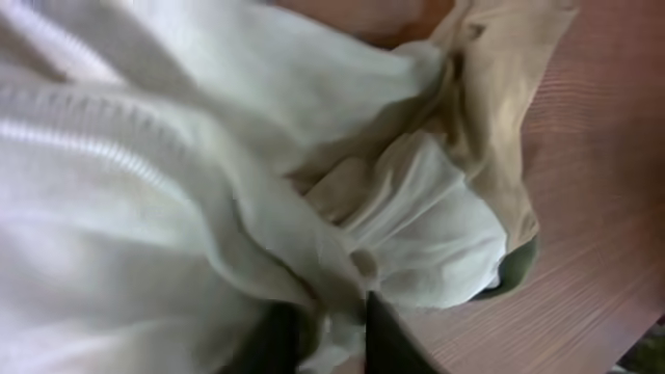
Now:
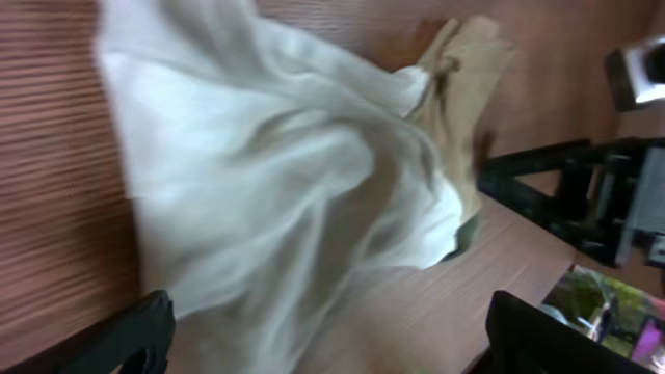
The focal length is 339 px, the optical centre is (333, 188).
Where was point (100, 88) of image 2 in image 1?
out of view
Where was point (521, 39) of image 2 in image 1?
[599, 17]
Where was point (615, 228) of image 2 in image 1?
out of view
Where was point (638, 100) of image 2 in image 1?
out of view
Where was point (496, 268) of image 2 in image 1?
[559, 309]
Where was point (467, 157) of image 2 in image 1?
[520, 159]
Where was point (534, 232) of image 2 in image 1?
[612, 269]
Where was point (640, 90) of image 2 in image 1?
out of view
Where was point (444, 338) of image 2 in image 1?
out of view
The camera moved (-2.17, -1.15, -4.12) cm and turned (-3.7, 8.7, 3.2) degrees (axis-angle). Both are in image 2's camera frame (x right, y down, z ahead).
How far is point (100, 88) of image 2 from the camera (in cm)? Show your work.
In image 1: out of view, so can't triangulate
Depth ≈ 10.2 cm
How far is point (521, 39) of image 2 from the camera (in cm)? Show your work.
In image 1: (599, 17)
Lens distortion: small
With the camera's turn undone = (599, 17) rotated by (3.7, -8.7, -3.2) degrees = (522, -5)
Disparity in y = -5 - 39 = -44 px
Pixels from centre = -5 - 188 = -193 px
Depth = (focal length * move down - pixels from centre * move ahead) / disparity = (339 * (-1.15) - (-193) * (-4.12)) / (-44) = (-389.85 - 795.16) / (-44) = -1185.01 / (-44) = 26.9 cm
